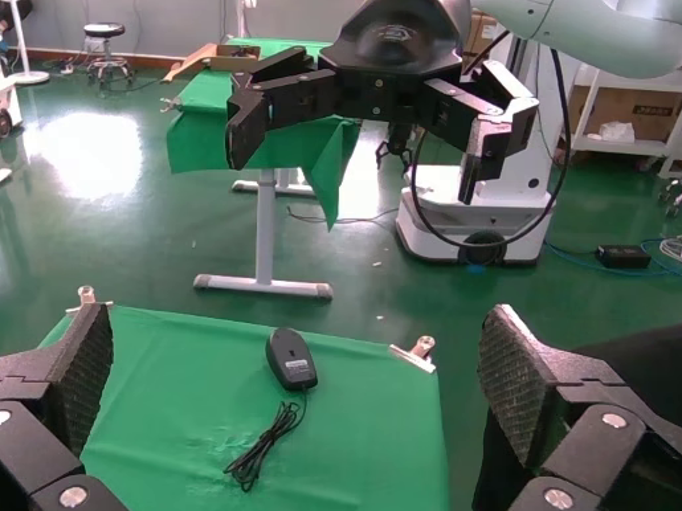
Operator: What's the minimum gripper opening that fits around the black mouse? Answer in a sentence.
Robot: I'd say 6.4cm.
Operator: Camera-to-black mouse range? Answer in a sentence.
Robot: It's roughly 83.4cm from the lens.
